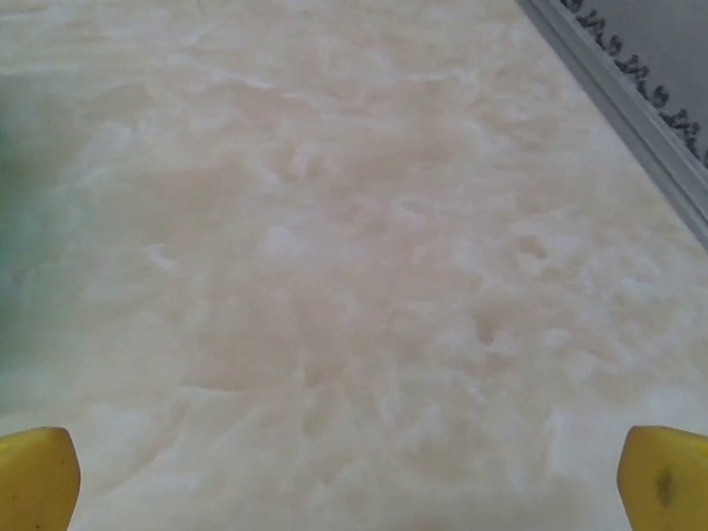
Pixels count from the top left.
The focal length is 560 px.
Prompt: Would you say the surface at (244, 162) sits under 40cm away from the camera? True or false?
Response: true

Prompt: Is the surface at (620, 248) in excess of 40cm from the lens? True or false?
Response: false

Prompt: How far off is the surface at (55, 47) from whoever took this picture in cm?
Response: approx. 30.1cm

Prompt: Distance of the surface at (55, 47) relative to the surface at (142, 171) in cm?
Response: approx. 11.5cm

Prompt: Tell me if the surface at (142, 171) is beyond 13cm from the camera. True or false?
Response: true

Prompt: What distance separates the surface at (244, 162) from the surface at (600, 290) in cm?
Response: approx. 16.9cm

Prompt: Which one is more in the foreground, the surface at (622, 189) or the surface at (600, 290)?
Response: the surface at (600, 290)

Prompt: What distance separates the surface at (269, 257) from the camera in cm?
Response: approx. 23.2cm

